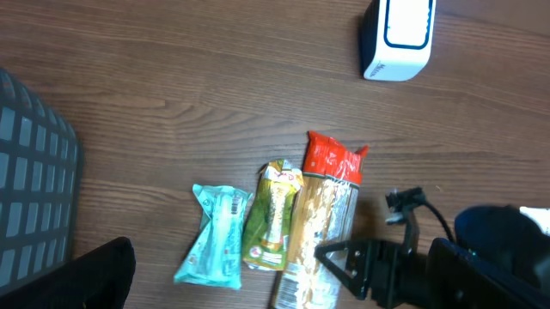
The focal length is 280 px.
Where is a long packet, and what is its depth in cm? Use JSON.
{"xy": [306, 286], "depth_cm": 35.0}
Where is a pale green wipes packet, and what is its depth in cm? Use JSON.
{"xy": [210, 266], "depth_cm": 33.9}
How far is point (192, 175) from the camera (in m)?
0.387
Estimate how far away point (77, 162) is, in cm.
34.5
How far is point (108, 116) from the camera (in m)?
0.383
